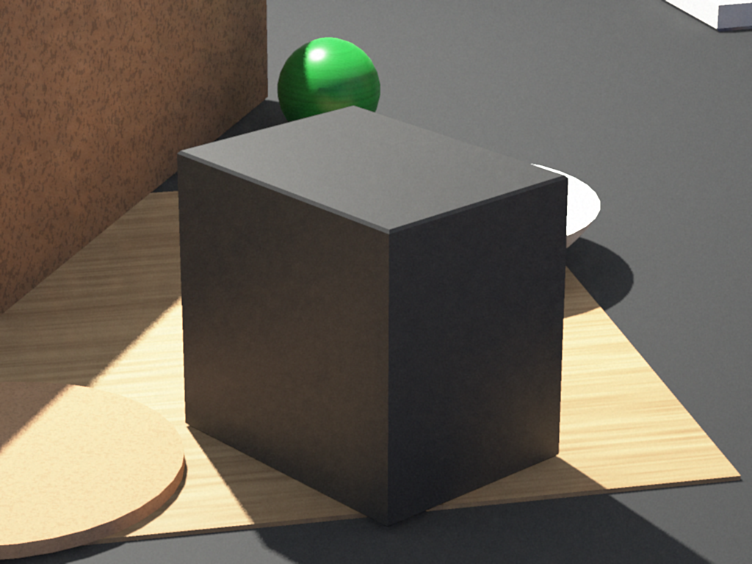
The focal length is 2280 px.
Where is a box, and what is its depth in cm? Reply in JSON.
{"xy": [373, 308], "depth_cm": 56.3}
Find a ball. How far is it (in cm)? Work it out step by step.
Pixel: (327, 79)
Opposite edges: (277, 83), (376, 71)
Span in the image = √((376 − 277)² + (83 − 71)²) = 100 px
Physical span ≈ 3.8 cm
Depth = focal length × physical span ÷ span in the image = 2280 × 3.8 ÷ 100 = 86.6 cm
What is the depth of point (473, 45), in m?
1.01
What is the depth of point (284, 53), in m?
1.00
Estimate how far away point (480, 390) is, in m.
0.59
